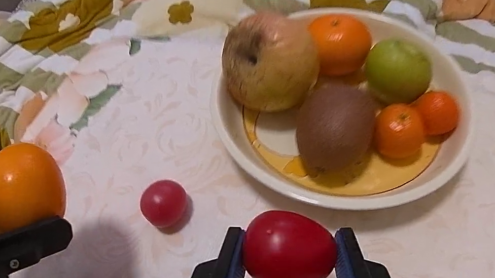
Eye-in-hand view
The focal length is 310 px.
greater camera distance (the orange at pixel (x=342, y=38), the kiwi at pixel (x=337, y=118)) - the orange
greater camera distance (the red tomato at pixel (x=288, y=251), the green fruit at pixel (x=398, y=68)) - the green fruit
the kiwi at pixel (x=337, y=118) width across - 4.7 cm
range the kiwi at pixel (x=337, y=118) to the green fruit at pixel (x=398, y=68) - 6.6 cm
